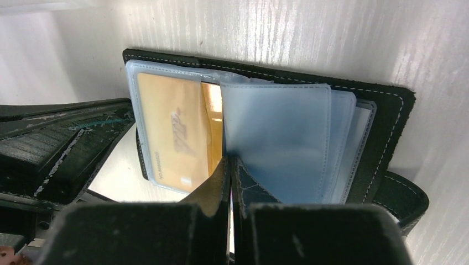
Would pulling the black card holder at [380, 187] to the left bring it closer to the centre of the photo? Yes
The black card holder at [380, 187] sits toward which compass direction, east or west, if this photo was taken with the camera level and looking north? East
